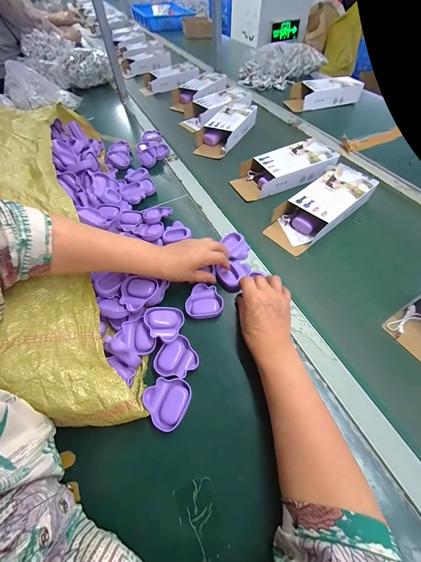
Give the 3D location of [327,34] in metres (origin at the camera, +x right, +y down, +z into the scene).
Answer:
(0.961, -2.023, 1.874)

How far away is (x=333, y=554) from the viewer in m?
0.18

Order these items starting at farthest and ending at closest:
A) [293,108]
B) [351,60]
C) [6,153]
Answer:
[351,60]
[293,108]
[6,153]

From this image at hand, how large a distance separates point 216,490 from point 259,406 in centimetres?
10.6

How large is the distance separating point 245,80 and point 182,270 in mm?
989

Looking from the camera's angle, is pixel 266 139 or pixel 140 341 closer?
pixel 140 341

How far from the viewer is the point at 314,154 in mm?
546

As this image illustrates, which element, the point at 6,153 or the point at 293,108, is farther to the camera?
the point at 293,108

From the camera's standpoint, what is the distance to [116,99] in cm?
94.7

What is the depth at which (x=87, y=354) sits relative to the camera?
30.9 centimetres

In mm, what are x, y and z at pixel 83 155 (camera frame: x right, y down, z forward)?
(-323, -318, 578)

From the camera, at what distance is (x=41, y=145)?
0.47 m

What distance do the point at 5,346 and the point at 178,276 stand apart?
0.23 metres

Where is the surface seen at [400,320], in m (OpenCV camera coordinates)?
(0.301, 0.062, 0.362)

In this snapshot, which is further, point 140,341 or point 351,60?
point 351,60

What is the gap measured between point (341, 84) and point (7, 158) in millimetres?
946

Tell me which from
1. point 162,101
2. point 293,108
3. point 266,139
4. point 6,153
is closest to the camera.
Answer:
point 6,153

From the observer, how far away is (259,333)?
12.41 inches

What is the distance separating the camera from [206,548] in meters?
0.25

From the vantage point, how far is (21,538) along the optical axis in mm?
172

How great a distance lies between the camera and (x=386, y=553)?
18.3 cm

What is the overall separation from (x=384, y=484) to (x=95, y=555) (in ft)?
1.00

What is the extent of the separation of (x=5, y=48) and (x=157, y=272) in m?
1.70
